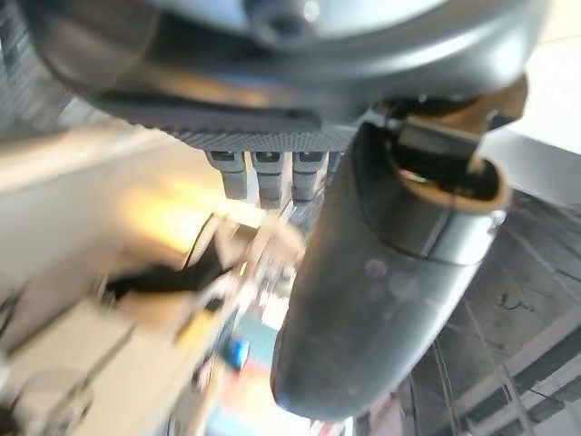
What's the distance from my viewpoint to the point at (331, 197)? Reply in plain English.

Estimated at 65 millimetres.

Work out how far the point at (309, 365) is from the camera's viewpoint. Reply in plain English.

Somewhere near 84 millimetres.

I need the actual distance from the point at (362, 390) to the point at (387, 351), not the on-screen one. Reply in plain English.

Best guess: 21 millimetres.

